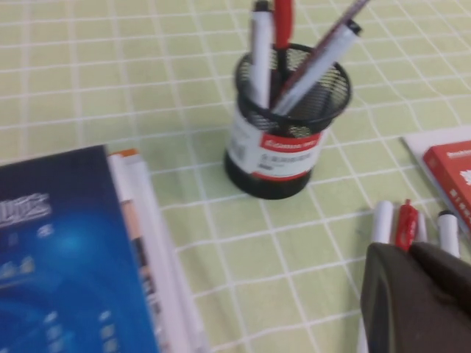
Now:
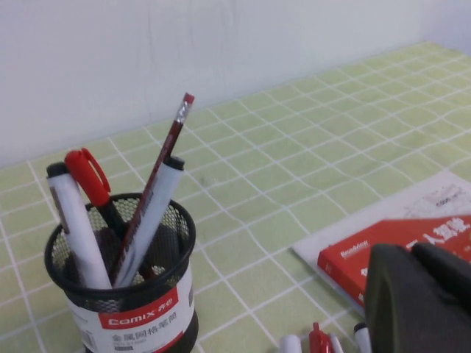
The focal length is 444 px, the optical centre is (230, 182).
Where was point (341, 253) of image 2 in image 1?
[448, 153]
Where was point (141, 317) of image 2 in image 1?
[289, 146]
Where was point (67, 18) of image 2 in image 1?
out of view
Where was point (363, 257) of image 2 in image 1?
[467, 162]
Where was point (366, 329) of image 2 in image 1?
[450, 215]
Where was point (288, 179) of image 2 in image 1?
[415, 77]
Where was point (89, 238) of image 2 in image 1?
[265, 71]
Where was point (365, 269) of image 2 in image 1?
[465, 171]
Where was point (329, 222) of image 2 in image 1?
[442, 126]
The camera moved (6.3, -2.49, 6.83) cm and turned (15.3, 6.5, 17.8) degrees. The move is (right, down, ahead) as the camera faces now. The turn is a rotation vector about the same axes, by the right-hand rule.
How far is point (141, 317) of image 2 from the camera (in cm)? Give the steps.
In image 1: (289, 146)
Lens distortion: small
Corrected for the turn = (289, 146) rotated by (-15.3, -6.5, -17.8) degrees = (244, 255)
Shift in x = 244 - 141 = 103 px
Pixels from centre = 244 - 230 = 14 px
Depth = (focal length * move right - pixels from centre * move ahead) / shift = (444 * 6.3 - 14 * 6.83) / 103 = (2797.2 - 95.62) / 103 = 2701.58 / 103 = 26.2 cm
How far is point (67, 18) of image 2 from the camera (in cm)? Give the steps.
In image 1: out of view, so can't triangulate
Depth ~ 48.4 cm
